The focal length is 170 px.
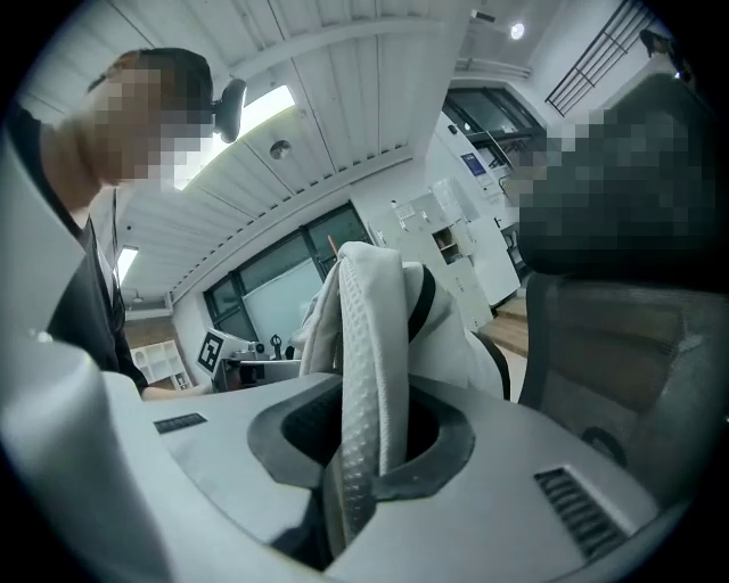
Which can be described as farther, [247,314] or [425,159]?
[247,314]

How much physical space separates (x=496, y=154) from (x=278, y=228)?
4.736 m

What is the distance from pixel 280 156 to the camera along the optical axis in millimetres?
1224

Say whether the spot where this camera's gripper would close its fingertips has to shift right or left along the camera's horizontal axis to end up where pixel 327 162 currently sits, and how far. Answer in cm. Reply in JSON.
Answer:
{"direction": "left", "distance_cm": 54.2}

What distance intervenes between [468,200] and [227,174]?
299.4cm

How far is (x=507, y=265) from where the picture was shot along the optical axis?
1.791 m

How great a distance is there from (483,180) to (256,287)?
176.13 inches

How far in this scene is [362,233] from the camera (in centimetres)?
284.0

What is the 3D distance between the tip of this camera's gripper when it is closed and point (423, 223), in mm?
2133

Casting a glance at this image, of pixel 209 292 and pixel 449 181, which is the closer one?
pixel 449 181

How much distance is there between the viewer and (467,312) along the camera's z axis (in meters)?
1.882

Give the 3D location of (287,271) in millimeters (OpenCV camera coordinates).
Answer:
(-1399, -278, 2863)

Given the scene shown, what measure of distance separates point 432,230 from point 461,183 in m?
1.322

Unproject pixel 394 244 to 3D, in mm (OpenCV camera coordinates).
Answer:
(323, -506, 1970)

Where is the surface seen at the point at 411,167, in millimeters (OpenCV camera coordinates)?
(722, -1935, 2416)

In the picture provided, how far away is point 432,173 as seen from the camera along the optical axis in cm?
239.4

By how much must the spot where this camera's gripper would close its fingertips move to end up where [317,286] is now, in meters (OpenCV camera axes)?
(-0.826, -0.069, 2.699)

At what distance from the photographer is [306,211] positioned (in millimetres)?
2536

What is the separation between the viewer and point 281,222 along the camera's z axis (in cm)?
247.9

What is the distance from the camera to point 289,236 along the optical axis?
2.876 meters

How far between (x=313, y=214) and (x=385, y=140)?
5.319 feet

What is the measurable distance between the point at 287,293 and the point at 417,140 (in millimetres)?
3231

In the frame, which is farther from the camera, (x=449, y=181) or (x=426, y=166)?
(x=426, y=166)

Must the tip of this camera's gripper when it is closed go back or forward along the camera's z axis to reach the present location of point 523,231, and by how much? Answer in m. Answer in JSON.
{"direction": "forward", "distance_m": 0.120}

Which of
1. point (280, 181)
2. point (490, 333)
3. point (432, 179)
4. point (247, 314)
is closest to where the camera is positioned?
point (490, 333)

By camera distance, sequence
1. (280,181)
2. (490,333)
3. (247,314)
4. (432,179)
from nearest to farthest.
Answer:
(490,333) < (280,181) < (432,179) < (247,314)

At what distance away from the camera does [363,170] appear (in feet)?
7.767
